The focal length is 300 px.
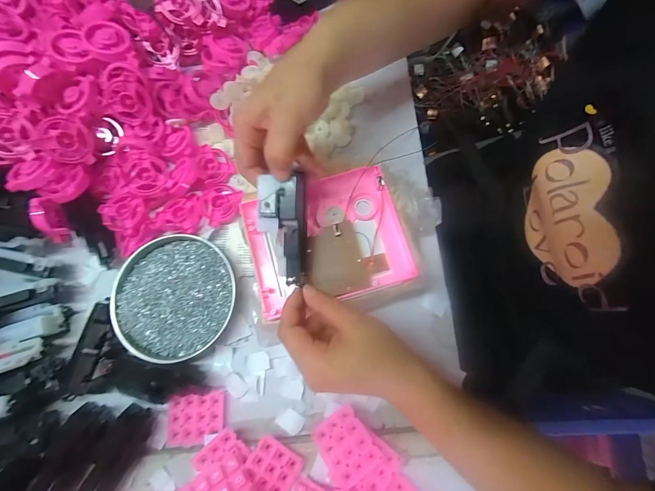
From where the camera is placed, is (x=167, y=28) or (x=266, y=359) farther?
(x=167, y=28)

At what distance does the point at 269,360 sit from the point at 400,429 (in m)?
0.157

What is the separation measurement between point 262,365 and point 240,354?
2.8 cm

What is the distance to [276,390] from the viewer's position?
0.332 metres

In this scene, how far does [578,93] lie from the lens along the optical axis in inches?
8.61

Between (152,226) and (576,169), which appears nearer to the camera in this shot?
(576,169)

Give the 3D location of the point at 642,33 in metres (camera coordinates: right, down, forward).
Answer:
(0.198, -0.134, 0.190)

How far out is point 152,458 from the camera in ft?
1.026

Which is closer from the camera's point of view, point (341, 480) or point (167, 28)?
point (341, 480)

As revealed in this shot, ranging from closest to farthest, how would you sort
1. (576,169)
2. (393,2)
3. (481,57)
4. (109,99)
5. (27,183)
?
(576,169) < (393,2) < (27,183) < (109,99) < (481,57)

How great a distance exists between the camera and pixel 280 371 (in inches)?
13.34

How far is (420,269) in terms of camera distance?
1.028ft

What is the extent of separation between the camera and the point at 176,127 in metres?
0.386

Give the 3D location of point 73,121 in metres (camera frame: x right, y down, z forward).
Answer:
(-0.286, -0.139, 0.339)

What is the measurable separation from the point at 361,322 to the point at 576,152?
0.672 ft

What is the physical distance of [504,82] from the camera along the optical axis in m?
0.628

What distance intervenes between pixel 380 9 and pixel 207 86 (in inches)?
9.45

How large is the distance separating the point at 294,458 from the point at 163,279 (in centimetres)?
23.4

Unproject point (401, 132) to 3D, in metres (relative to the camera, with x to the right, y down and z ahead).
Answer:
(0.097, -0.148, 0.395)

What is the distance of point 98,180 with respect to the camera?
0.372m

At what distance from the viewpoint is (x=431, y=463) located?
301 millimetres

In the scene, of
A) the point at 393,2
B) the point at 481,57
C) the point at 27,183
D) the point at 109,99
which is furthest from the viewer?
the point at 481,57

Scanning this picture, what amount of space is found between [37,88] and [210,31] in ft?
0.668
